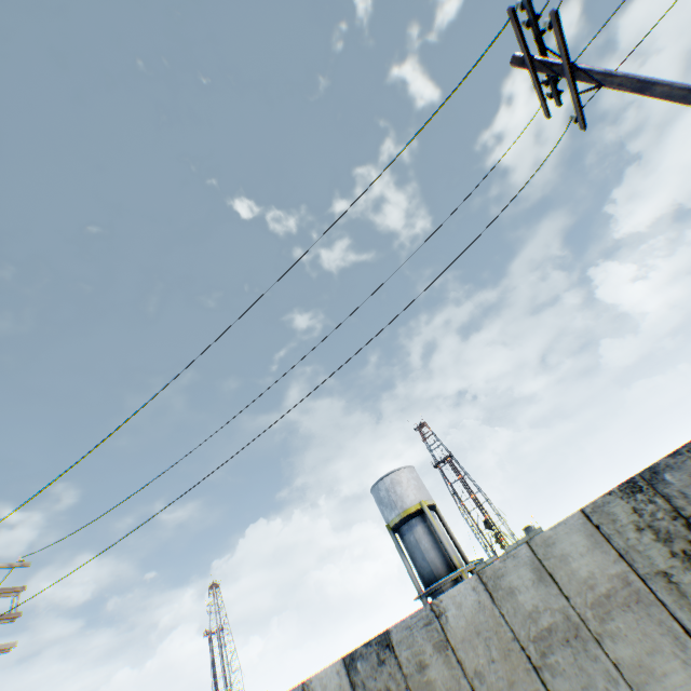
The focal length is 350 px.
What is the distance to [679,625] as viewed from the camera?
552cm

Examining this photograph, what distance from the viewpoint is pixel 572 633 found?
6.09m

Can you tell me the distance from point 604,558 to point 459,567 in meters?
19.5

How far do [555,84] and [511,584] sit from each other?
9.70 meters

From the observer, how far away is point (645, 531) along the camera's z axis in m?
6.15

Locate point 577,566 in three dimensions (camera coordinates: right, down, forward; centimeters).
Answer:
(430, 410, 642)

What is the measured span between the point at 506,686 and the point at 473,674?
1.91 ft

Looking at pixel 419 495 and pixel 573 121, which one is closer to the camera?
pixel 573 121

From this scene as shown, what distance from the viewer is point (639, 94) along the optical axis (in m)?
4.98

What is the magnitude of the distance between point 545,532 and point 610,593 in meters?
1.22

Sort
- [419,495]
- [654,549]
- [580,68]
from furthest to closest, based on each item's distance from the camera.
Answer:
1. [419,495]
2. [654,549]
3. [580,68]

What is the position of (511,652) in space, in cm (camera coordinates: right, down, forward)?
(307, 569, 639)

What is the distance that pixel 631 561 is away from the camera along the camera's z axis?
609 centimetres

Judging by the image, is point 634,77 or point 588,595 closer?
point 634,77

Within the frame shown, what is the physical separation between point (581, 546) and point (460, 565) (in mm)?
19524

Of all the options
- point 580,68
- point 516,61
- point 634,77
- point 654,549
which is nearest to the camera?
point 634,77

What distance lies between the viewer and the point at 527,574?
6.73 m

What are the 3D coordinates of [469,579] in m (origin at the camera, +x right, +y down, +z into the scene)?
(2.57, 4.86, 7.18)

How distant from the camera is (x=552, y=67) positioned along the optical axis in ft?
19.5

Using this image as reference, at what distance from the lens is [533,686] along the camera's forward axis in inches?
239

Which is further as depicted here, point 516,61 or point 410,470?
point 410,470

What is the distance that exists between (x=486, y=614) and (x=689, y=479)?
448cm

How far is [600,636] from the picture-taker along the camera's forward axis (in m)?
5.90
